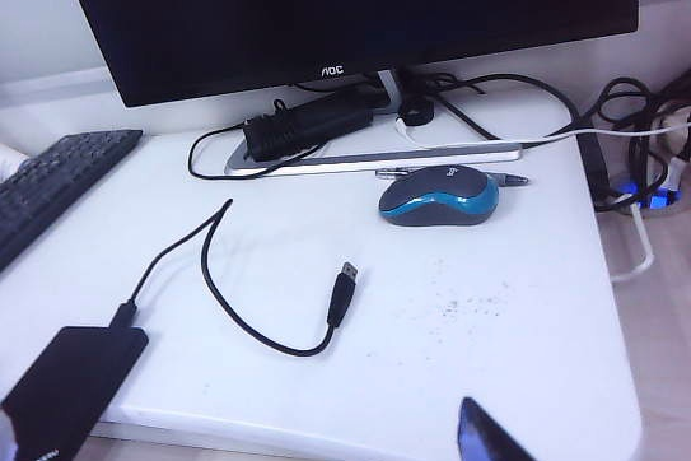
Query: Euclidean distance, fingertips → the blue mouse at <439, 196>?
Result: approximately 38.5 centimeters
Query: Is the portable hard drive at <73, 392> located on the left relative to the gripper in this image?
Result: yes
Query: How far ahead along the tool axis is the portable hard drive at <73, 392> from the TCP?
Result: approximately 19.9 centimeters
Query: How far forward of the tool tip is the white desk board at <258, 260>, along the tool axis?
Result: approximately 32.8 centimeters
